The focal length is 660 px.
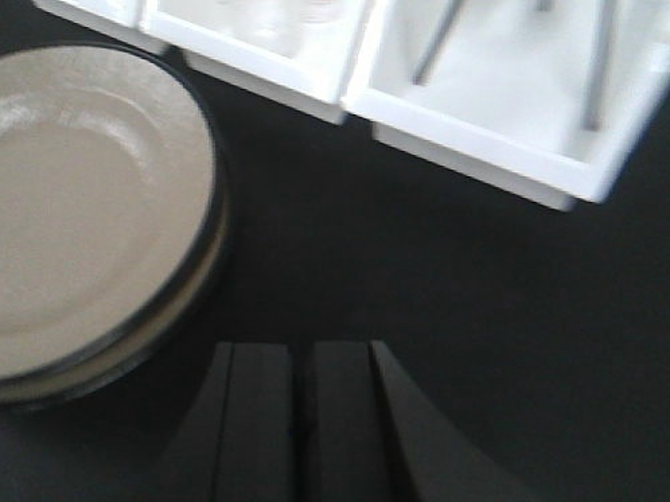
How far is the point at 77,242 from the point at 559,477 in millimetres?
291

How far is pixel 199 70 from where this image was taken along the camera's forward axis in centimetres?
50.3

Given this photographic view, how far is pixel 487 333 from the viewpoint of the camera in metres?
0.40

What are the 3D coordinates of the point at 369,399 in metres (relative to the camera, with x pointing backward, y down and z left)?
(-0.100, 0.022, -0.005)

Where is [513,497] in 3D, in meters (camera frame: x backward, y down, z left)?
(-0.075, 0.026, -0.019)

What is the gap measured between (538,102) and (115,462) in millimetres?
360

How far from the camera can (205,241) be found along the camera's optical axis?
1.167 ft

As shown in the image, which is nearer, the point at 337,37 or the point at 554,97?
the point at 337,37

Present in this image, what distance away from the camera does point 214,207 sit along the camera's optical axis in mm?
366

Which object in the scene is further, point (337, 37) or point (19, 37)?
point (19, 37)

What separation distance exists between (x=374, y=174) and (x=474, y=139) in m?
0.09

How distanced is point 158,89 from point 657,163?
330 mm

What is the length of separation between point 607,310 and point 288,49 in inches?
10.90

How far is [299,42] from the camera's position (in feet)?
1.61

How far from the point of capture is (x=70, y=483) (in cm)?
36.2

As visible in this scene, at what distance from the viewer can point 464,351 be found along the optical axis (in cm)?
39.6

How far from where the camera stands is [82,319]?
0.34 m

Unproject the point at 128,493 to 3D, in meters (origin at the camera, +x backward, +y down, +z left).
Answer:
(-0.359, 0.128, 0.110)

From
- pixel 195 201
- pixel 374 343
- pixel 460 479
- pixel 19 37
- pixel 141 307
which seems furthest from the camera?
pixel 19 37

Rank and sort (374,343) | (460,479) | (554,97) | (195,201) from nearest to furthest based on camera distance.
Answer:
(460,479)
(374,343)
(195,201)
(554,97)

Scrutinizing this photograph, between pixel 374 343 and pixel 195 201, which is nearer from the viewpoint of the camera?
pixel 374 343

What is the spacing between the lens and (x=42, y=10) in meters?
0.54

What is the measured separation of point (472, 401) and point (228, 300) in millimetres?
155
